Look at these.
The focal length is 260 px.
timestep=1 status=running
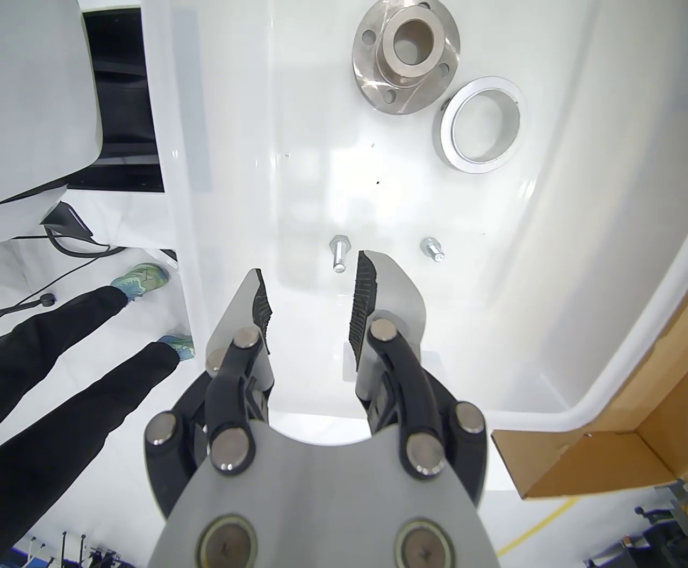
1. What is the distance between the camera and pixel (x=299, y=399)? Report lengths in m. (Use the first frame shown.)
0.268 meters
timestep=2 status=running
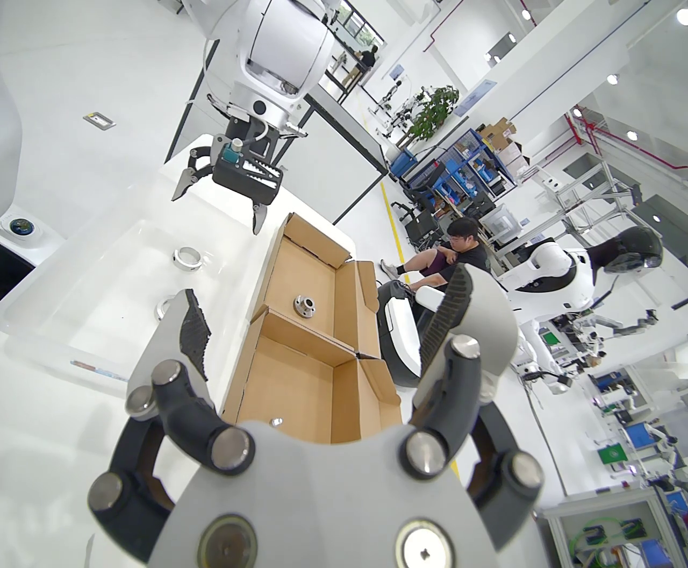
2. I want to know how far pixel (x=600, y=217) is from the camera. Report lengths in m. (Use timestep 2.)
4.085 meters
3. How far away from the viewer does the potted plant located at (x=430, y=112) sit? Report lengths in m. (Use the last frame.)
4.625 meters
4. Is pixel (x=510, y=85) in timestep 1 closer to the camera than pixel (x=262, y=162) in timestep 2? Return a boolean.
True
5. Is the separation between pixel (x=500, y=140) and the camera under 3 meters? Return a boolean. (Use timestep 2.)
False
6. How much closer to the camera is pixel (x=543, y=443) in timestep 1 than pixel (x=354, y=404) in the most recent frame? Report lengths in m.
0.262 meters
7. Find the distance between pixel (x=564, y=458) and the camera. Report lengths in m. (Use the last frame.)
3.131 meters
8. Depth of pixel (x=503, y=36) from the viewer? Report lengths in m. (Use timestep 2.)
5.267 meters
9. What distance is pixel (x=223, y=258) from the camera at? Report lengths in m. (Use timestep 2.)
0.525 meters
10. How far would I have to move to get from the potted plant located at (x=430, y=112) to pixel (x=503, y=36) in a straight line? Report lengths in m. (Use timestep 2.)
3.081 meters
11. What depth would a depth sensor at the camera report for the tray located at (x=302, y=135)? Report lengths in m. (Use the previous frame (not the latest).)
0.156 meters
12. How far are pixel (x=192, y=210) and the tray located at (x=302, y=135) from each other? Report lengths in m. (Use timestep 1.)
0.097 meters
